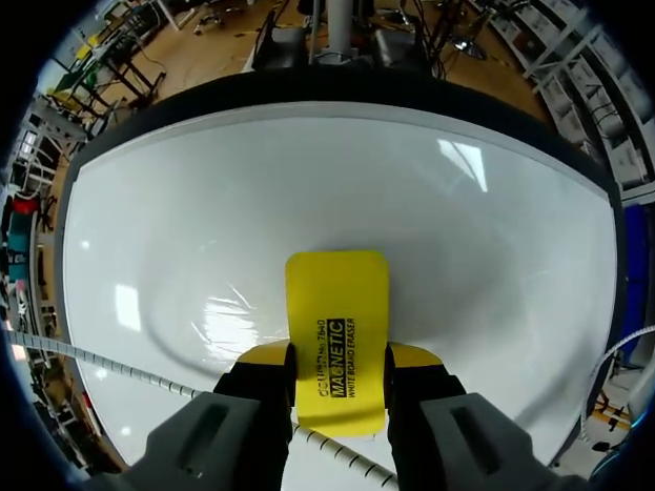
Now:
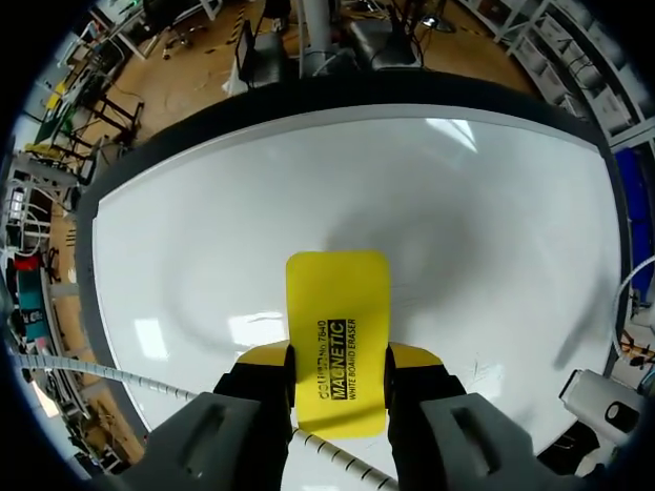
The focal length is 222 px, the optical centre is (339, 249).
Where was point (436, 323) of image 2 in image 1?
hidden
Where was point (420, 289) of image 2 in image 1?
hidden
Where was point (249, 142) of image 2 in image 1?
[183, 135]
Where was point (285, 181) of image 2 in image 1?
[196, 178]
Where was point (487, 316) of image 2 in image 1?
hidden
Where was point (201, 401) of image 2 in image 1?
on the gripper
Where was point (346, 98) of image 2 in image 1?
[284, 93]
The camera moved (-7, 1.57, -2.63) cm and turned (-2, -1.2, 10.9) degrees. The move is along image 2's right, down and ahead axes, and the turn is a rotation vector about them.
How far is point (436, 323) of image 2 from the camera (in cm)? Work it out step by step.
Same point in image 1: hidden, so can't triangulate
Depth: about 15.4 cm
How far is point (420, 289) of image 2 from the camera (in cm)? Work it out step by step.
Same point in image 1: hidden, so can't triangulate
Depth: about 15.5 cm
